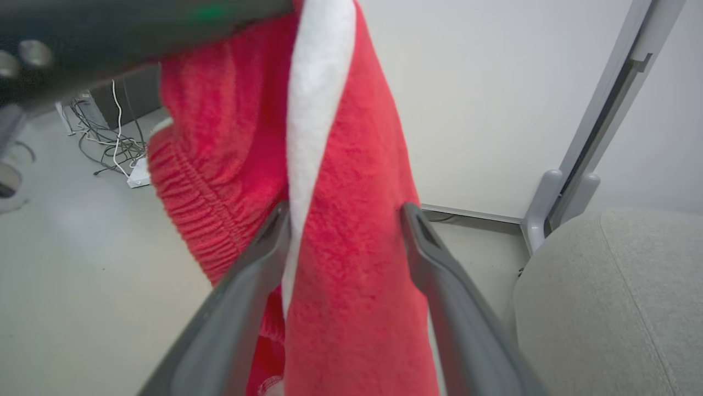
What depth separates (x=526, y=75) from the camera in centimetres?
52.9

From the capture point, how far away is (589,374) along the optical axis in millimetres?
257

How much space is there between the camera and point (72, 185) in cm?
108.6

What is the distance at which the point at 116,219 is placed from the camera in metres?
0.905

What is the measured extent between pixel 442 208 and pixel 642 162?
45.2 cm

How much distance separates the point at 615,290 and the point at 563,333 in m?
0.080

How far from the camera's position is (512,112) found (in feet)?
1.897

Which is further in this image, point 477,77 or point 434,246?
point 477,77

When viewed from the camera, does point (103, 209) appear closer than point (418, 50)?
No

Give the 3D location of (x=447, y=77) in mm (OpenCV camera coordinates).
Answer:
(213, -257, 575)

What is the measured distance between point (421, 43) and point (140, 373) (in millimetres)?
895

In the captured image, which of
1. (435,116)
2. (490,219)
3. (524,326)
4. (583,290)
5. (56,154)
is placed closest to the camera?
(583,290)

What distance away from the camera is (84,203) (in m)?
0.989

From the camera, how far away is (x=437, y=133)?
657 millimetres

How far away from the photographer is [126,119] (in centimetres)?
154.0

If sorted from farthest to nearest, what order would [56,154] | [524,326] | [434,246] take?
[56,154], [524,326], [434,246]

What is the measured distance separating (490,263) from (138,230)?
1.084 m

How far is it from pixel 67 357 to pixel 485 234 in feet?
3.559

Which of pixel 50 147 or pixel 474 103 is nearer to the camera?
pixel 474 103

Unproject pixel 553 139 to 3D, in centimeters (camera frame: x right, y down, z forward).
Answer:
(45.7, -12.7, 58.6)

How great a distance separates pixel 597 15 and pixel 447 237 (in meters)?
0.586

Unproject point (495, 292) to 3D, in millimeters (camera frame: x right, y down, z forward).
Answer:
(359, 237, 649)

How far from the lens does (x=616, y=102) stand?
1.664ft
